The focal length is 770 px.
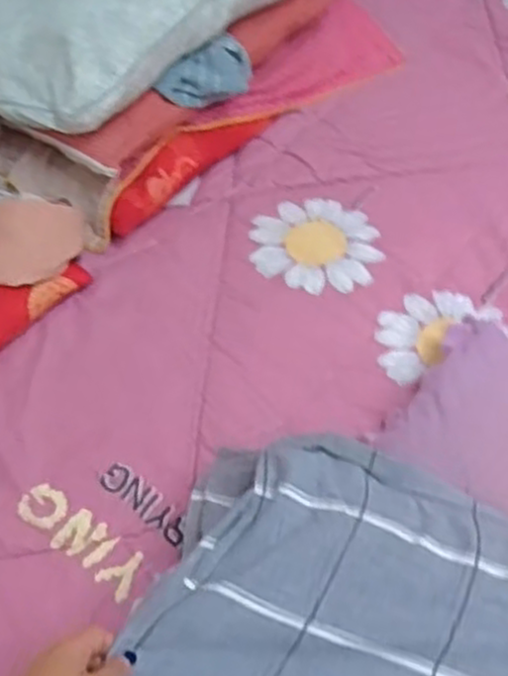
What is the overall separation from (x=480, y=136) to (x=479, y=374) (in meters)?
0.531

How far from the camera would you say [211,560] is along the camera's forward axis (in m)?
0.621

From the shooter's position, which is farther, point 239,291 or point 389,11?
point 389,11

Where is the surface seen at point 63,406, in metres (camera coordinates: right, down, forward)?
(-0.219, 0.078, 0.915)

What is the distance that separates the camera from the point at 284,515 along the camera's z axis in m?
0.645

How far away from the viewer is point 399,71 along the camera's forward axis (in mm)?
1238

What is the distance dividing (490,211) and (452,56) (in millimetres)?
356

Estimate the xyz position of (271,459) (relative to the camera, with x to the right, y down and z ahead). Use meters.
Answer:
(0.016, 0.105, 0.677)

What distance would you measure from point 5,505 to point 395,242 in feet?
1.903

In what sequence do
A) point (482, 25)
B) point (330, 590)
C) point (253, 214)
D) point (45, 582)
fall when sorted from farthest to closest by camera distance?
point (482, 25)
point (253, 214)
point (45, 582)
point (330, 590)

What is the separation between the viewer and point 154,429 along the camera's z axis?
90.1 centimetres

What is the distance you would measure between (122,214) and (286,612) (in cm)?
61.0

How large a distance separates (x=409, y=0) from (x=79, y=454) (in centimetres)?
99.3

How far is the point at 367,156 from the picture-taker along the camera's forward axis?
1144 mm

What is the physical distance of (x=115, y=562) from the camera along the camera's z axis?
83.6 cm

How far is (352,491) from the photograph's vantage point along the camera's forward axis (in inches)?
25.66

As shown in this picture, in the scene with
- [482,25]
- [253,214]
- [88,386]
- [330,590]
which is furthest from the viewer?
[482,25]

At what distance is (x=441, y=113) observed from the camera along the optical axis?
1.194 m

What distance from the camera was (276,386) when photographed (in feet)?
3.115

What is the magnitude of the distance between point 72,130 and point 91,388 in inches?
12.11

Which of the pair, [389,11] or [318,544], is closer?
[318,544]

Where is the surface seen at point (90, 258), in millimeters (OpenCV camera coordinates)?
(-214, -104, 1021)
